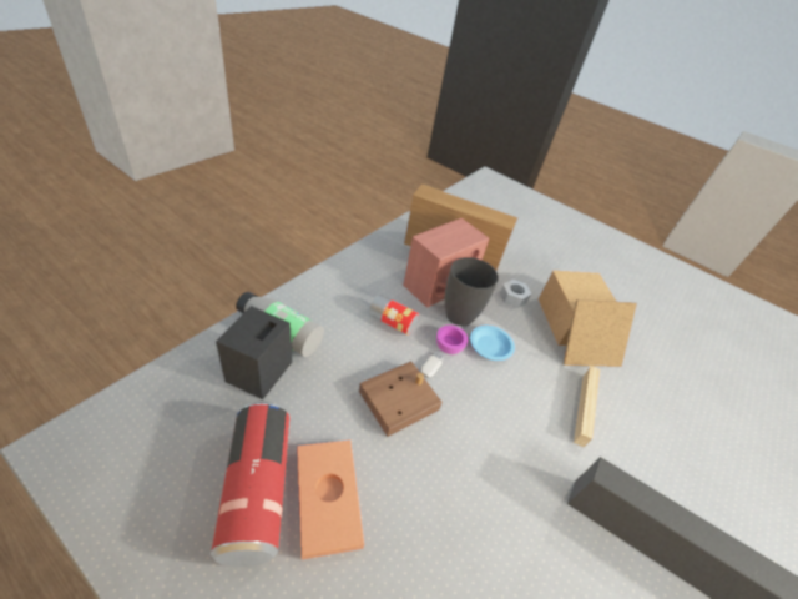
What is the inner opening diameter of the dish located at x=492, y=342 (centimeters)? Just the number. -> 5
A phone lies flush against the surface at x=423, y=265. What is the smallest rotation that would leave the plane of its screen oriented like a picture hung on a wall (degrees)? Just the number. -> 0
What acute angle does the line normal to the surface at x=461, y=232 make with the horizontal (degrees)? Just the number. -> 90
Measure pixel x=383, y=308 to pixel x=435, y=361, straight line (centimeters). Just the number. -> 10
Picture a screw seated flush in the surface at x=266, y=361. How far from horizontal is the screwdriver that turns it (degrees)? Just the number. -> 1
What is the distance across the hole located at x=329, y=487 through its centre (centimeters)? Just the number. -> 3
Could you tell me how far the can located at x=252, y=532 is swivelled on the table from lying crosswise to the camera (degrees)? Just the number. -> 84
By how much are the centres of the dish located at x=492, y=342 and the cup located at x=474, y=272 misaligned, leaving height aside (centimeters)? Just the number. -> 7
